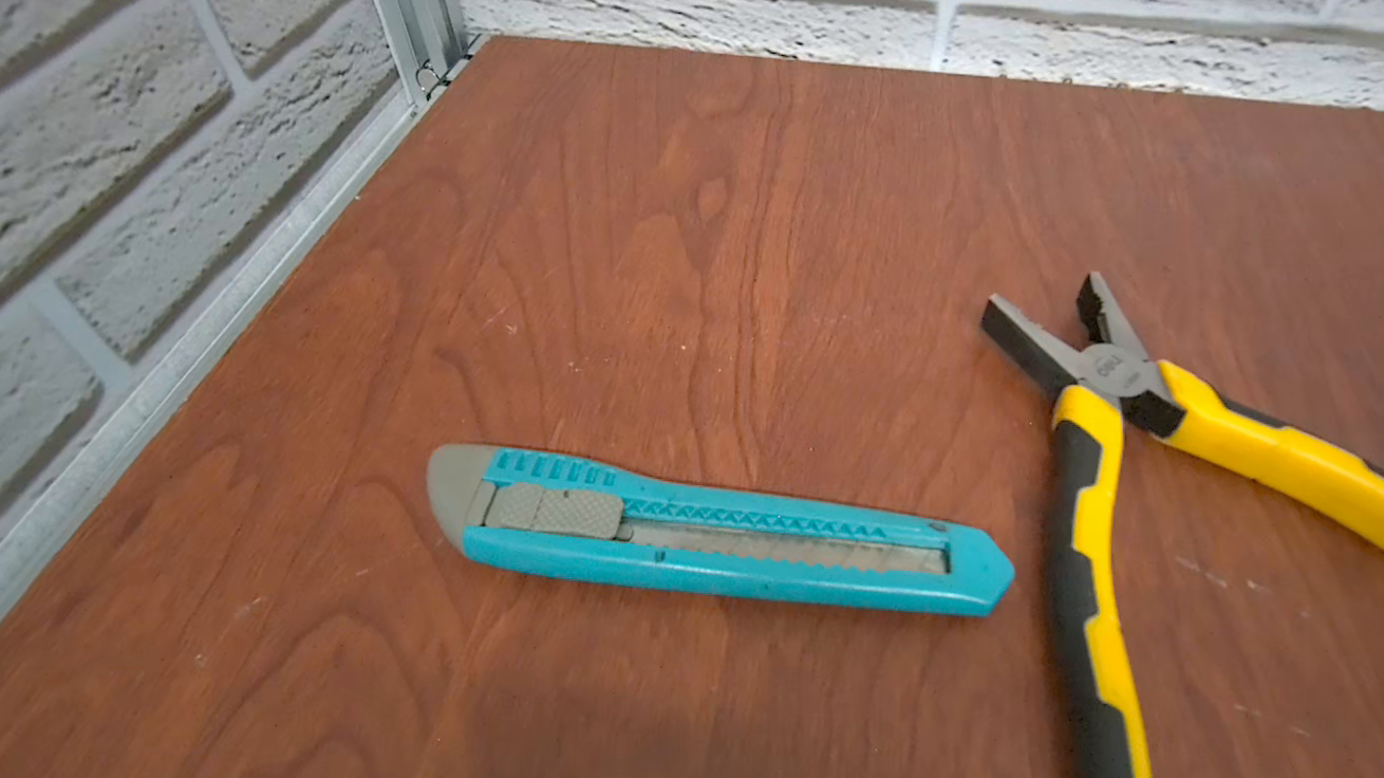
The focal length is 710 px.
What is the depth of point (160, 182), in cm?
28.4
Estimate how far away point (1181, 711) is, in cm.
17.2
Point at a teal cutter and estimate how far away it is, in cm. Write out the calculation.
Pixel: (554, 516)
Edge pixels: (429, 495), (1006, 588)
Size in the image = √((1006 - 429)² + (588 - 495)²) = 584 px
Physical size ≈ 15.6 cm
Depth = focal length · physical size / size in the image = 710 · 15.6 / 584 = 19.0 cm
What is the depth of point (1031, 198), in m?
0.304
